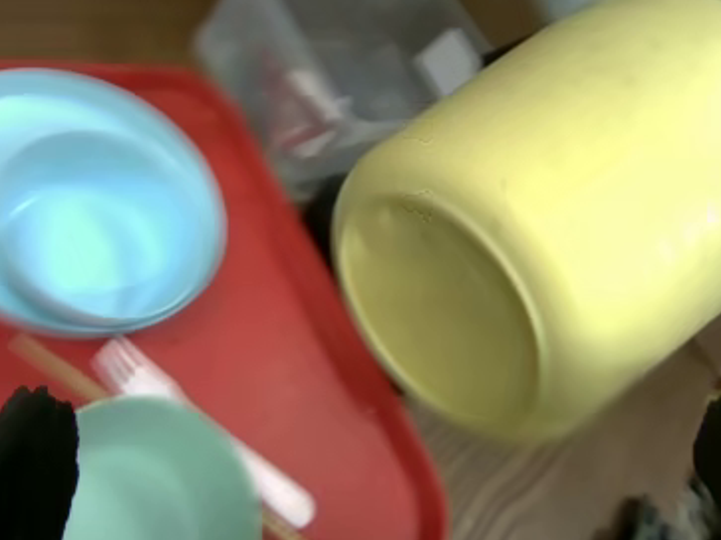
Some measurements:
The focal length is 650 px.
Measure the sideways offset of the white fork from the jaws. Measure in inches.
left 5.8
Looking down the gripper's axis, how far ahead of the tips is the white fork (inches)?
8.3
